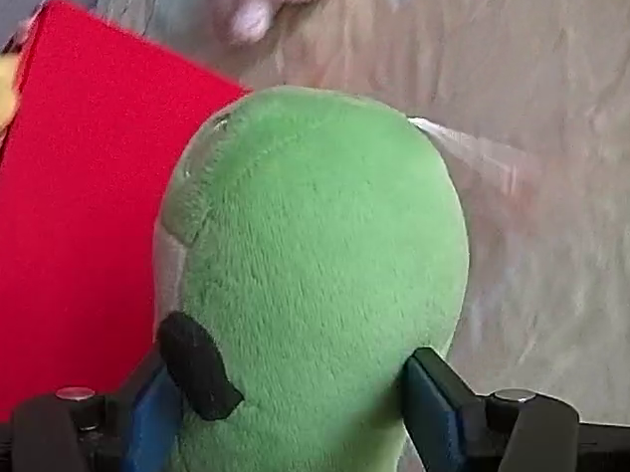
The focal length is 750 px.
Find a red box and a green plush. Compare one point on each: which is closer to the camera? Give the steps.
Red box: pixel (87, 223), depth: about 29.8 cm
Green plush: pixel (315, 293), depth: about 12.5 cm
Depths: 12.5 < 29.8
Closer to the camera: green plush
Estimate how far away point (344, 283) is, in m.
0.125
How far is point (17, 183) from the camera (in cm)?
28.2
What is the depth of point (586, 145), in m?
0.219
